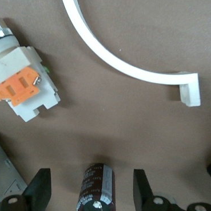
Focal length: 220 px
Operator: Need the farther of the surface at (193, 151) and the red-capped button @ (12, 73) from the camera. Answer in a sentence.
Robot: Between the surface at (193, 151) and the red-capped button @ (12, 73), the object deeper in the scene is the surface at (193, 151).
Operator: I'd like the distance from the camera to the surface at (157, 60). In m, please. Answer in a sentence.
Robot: In this image, the depth of the surface at (157, 60) is roughly 0.181 metres.
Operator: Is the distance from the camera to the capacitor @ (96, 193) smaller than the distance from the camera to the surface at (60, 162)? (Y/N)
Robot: Y
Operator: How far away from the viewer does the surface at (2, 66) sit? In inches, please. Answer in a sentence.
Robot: The camera is separated from the surface at (2, 66) by 6.1 inches.
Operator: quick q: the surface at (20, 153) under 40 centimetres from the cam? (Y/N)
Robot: Y
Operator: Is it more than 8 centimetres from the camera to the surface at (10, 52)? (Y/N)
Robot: Y
